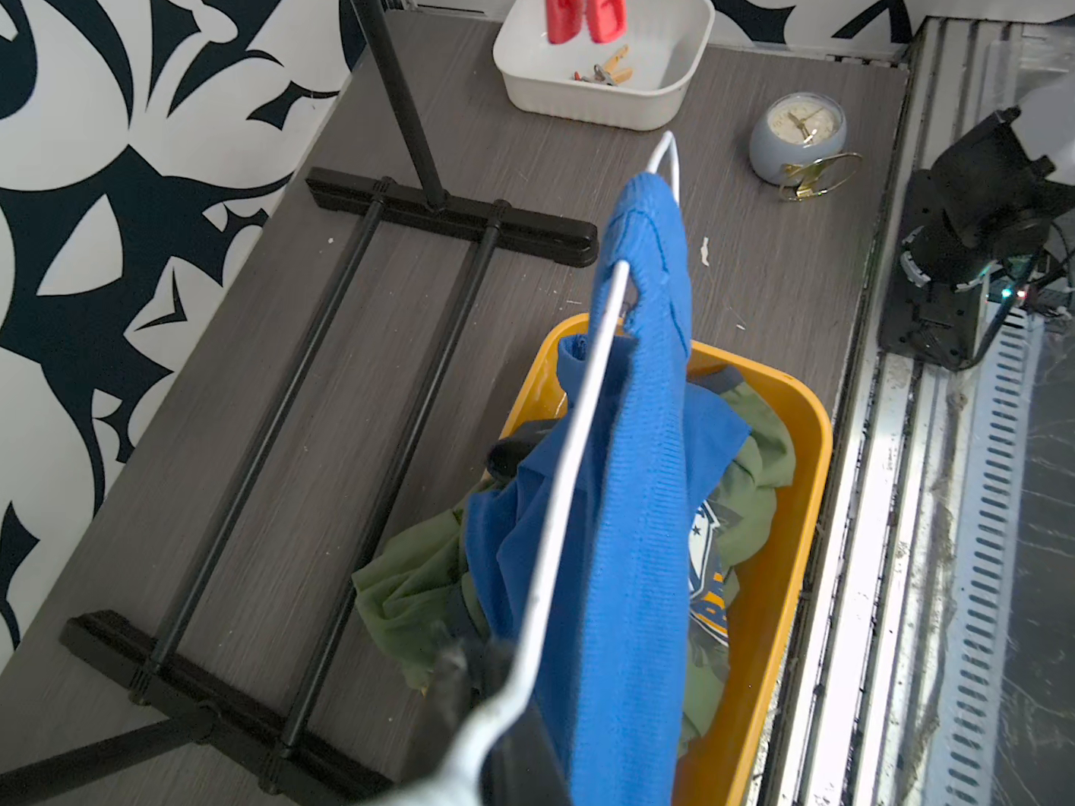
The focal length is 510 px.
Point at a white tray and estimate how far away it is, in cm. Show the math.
Position in the image: (669, 14)
Endpoints: (500, 32), (696, 64)
Size in the image = sqrt((696 - 500)**2 + (64 - 32)**2) = 199 px
Physical size ~ 24.6 cm
Distance from the camera = focal length * physical size / size in the image = 510 * 24.6 / 199 = 63.0 cm
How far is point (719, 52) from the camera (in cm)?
64.8
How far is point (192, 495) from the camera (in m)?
0.579
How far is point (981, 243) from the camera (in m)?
0.416
